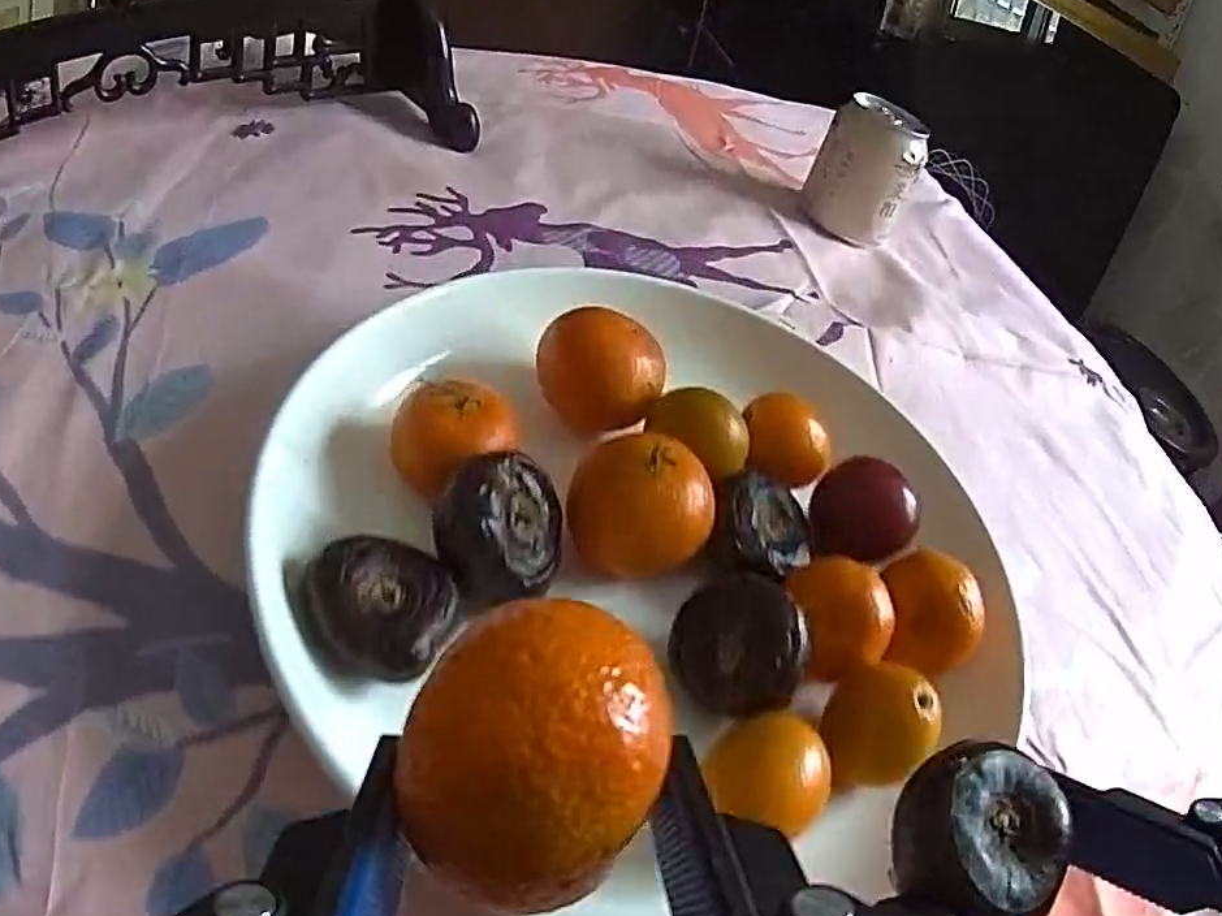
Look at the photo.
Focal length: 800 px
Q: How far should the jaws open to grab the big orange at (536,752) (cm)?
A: Approximately 3.4 centimetres.
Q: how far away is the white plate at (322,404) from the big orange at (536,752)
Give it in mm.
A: Approximately 177 millimetres.
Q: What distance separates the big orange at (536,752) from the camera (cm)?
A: Approximately 9.3 centimetres.
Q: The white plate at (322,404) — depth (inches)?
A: Approximately 9.5 inches.
